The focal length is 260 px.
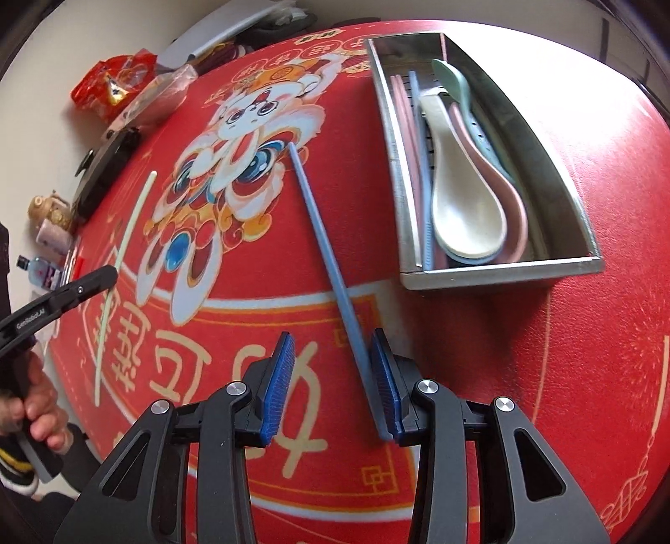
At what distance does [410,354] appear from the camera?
118mm

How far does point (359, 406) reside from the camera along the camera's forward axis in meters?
0.117

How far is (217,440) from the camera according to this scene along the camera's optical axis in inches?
2.11

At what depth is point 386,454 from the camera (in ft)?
0.340

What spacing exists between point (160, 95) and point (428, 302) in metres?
0.570

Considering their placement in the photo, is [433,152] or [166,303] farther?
[166,303]

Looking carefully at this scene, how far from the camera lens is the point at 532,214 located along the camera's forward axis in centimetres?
11.6

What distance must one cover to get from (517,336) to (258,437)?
0.122m

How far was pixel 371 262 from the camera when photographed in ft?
0.465

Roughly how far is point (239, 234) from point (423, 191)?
131 millimetres

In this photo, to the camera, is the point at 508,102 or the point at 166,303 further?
the point at 166,303

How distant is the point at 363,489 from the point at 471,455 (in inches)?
2.24

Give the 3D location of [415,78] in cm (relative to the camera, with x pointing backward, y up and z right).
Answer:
(-18.6, 19.4, 8.3)

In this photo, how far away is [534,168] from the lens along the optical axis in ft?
0.342

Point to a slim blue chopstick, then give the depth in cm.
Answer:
[322, 234], 15.7 cm

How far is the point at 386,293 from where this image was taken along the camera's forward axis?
0.436 ft

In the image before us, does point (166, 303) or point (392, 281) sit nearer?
point (392, 281)

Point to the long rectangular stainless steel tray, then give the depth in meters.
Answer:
[498, 272], 0.080 meters

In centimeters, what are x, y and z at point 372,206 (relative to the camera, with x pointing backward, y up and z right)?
(-15.4, 4.4, 2.6)
